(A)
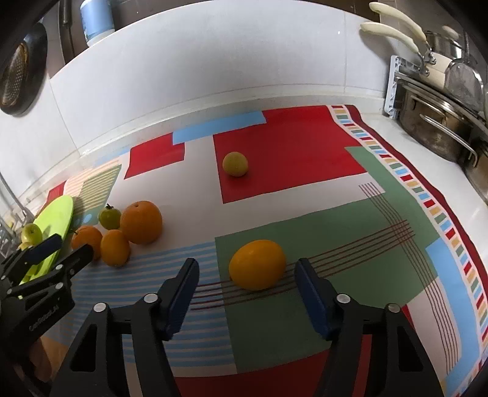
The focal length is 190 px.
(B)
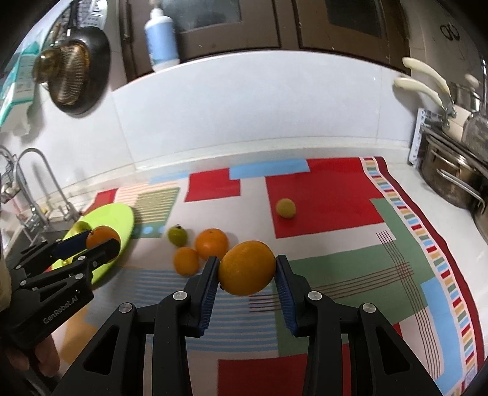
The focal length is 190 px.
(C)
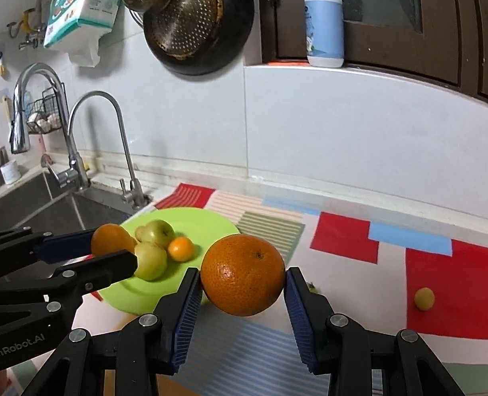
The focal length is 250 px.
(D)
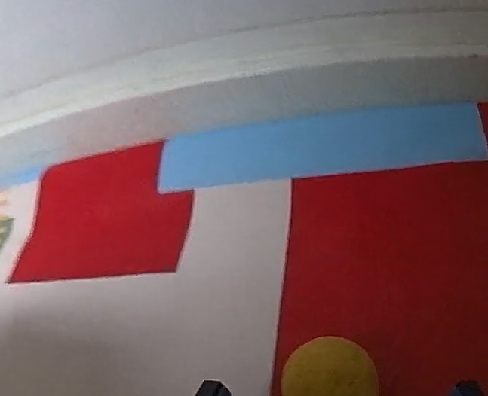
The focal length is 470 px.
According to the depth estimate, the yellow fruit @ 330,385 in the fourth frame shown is five inches from the camera.
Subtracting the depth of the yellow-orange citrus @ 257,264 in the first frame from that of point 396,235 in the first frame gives one inch.
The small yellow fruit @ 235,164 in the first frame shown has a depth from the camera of eight inches.
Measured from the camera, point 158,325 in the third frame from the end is two inches away.
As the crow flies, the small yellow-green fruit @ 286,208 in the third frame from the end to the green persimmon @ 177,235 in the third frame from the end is six inches.
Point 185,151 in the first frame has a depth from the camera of eleven inches.
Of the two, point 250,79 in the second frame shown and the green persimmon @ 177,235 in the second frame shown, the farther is point 250,79 in the second frame shown.
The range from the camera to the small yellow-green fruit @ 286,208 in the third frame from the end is ten inches.
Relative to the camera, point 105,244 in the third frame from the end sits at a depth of five inches.
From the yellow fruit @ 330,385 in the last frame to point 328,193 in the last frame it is four inches.
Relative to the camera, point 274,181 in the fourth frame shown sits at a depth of nine inches.
